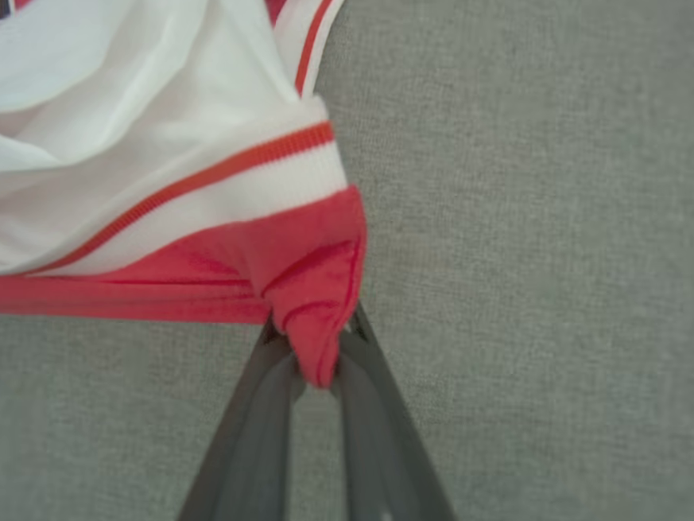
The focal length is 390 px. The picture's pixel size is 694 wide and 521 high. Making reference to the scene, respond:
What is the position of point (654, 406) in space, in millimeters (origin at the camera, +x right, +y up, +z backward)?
(107, -51, -146)

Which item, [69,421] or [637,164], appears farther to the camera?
[637,164]

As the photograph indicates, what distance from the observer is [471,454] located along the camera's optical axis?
5.47 inches

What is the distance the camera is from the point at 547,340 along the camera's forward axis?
0.145 m

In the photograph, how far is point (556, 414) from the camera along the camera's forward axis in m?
0.143

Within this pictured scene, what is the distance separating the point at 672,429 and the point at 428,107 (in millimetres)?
143

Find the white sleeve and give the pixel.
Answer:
(110, 126)

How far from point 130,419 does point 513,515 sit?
13.6cm

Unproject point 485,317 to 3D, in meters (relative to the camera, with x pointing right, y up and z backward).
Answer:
(0.048, -0.020, -0.144)

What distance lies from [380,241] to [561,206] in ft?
0.224

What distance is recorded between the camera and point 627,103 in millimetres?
162

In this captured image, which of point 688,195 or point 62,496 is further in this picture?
point 688,195

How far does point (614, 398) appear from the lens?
0.145m

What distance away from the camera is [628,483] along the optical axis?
14.3 cm

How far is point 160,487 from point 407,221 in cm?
12.9

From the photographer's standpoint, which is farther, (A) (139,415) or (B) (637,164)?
(B) (637,164)

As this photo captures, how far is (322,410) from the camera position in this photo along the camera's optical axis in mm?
135

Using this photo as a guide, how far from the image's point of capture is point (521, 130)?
0.155 metres
